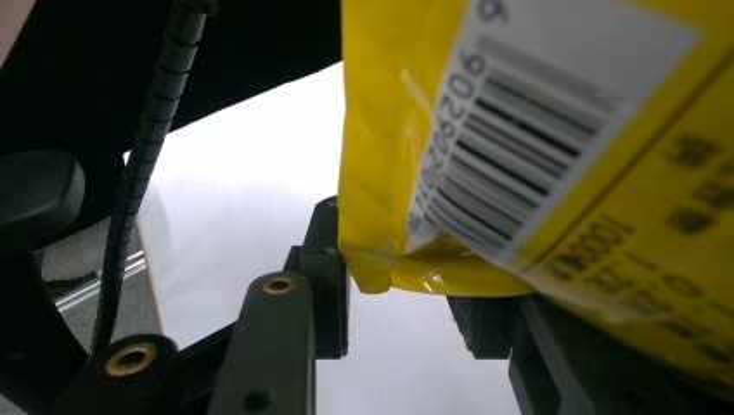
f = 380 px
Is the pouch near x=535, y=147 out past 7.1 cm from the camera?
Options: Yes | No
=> No
